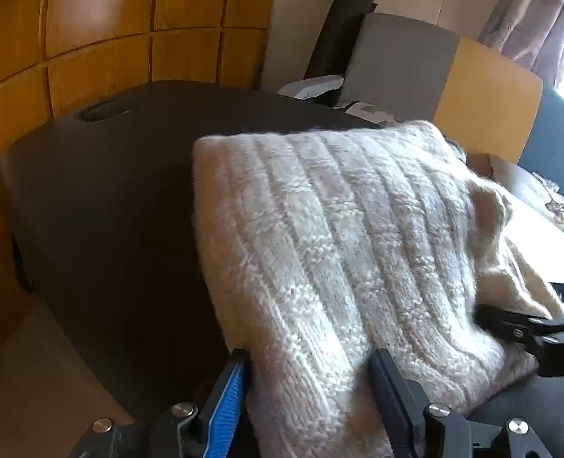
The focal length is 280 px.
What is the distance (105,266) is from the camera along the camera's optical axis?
0.679ft

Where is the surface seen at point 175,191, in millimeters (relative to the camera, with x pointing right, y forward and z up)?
(-115, 290, 43)

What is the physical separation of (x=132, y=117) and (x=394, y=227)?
0.544m

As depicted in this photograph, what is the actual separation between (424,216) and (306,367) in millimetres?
107

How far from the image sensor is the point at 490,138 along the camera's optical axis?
815 millimetres

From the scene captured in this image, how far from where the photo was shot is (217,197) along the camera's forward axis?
150 millimetres

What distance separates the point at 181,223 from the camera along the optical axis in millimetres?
252

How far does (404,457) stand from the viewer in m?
0.053

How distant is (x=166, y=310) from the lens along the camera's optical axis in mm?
182

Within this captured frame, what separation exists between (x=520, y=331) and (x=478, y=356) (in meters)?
0.045

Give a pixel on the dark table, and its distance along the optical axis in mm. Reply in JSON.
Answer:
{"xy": [98, 215], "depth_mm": 253}

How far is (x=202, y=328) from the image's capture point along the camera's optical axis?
6.86 inches

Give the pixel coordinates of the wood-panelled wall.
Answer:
[38,49]

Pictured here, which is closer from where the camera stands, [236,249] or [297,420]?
[297,420]

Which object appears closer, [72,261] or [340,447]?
[340,447]

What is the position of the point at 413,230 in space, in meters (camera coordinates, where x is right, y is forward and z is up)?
(0.071, 0.143, 0.001)

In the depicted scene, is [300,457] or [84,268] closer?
[300,457]

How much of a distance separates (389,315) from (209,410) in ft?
0.299

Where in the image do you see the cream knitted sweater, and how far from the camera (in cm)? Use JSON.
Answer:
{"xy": [338, 256], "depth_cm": 13.2}

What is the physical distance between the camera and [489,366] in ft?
0.374
